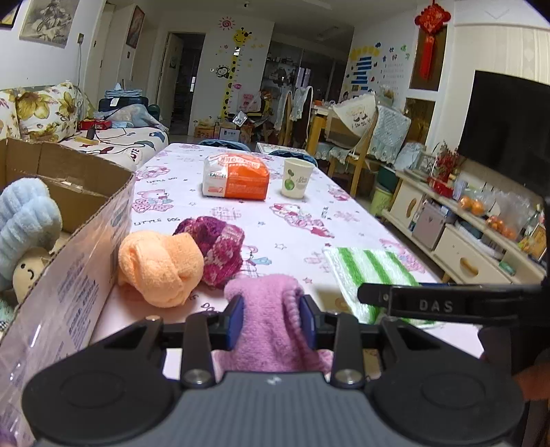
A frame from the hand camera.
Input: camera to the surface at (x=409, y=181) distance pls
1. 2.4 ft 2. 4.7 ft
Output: 2
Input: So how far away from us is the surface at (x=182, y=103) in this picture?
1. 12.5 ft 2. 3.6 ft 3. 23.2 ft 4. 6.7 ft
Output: 1
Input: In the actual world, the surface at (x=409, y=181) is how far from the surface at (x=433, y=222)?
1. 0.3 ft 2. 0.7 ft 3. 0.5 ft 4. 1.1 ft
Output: 4
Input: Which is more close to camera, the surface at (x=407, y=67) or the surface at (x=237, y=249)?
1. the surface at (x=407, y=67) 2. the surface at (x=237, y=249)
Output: 2
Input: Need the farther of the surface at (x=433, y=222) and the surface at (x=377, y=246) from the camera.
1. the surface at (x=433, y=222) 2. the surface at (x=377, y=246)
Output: 1
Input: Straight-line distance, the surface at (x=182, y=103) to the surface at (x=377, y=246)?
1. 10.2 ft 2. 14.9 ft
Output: 2
